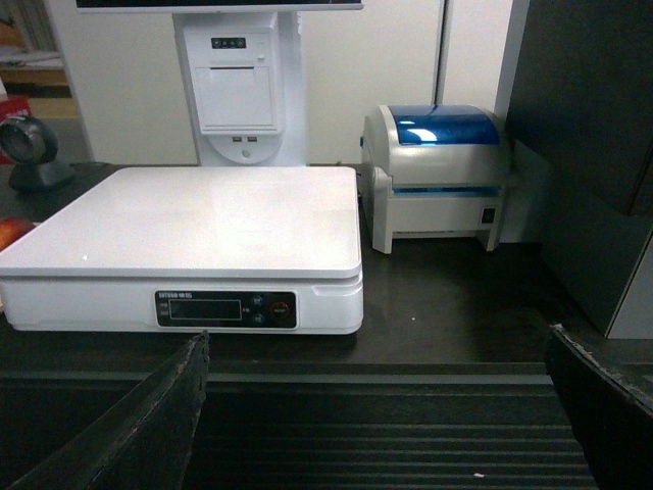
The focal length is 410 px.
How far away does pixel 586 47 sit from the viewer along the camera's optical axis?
344mm

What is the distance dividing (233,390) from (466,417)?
0.777 ft

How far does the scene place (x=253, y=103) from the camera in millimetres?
602

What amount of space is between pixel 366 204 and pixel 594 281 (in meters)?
0.301

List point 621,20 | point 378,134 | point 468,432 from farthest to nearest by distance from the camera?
point 378,134
point 468,432
point 621,20

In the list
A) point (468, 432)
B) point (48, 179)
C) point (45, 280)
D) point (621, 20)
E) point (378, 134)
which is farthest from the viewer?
point (48, 179)

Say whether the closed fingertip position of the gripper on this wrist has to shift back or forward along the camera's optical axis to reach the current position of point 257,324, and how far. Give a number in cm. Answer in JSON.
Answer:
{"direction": "forward", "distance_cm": 28.5}

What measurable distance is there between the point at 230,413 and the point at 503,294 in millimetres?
333

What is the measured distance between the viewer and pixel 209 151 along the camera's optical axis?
2.223 feet

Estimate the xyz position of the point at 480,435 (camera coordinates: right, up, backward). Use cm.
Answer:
(15.5, -18.9, -42.8)

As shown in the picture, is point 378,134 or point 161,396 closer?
point 161,396

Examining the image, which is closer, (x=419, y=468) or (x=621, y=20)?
(x=621, y=20)

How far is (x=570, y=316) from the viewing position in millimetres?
444

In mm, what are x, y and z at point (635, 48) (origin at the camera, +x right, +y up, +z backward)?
(217, 147, -291)

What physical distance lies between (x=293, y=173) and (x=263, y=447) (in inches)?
14.04

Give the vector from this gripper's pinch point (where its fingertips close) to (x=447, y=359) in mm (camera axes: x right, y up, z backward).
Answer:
(103, -79, -295)

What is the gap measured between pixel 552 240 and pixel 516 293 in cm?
9.1

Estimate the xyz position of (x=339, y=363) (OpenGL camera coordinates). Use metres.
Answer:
(0.007, -0.104, -0.392)

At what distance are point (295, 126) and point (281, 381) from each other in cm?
41.6

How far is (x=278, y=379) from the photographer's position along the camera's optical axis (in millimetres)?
395

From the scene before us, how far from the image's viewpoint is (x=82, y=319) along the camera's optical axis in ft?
1.297

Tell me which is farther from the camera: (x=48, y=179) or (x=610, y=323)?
(x=48, y=179)

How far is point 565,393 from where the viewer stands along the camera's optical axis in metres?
0.090

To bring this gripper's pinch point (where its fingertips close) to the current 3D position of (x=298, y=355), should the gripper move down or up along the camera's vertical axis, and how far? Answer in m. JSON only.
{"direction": "down", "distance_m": 0.075}

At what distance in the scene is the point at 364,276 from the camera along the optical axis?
1.715ft

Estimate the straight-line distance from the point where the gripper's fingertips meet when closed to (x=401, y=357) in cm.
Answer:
31.4

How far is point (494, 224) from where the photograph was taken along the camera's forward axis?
1.795ft
